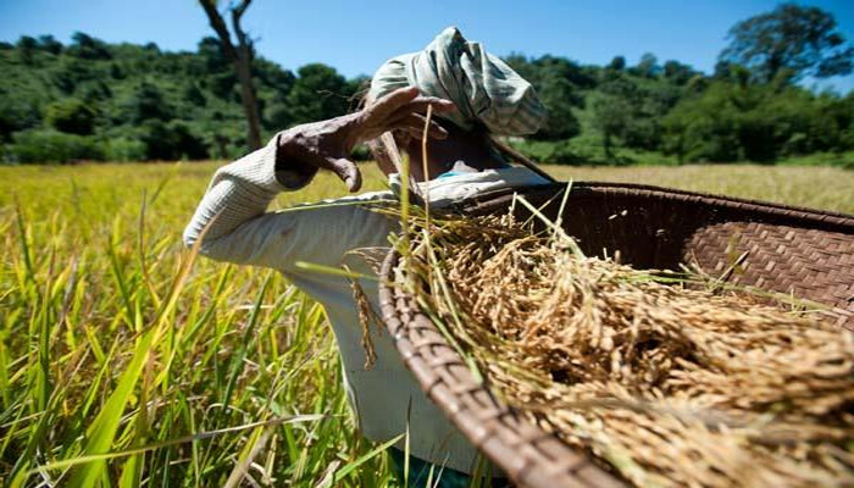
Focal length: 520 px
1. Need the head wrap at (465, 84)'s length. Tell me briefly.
At full length, the head wrap at (465, 84) measures close to 260 millimeters.
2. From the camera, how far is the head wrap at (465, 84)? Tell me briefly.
The estimated depth of the head wrap at (465, 84) from the camera is 827 millimeters.
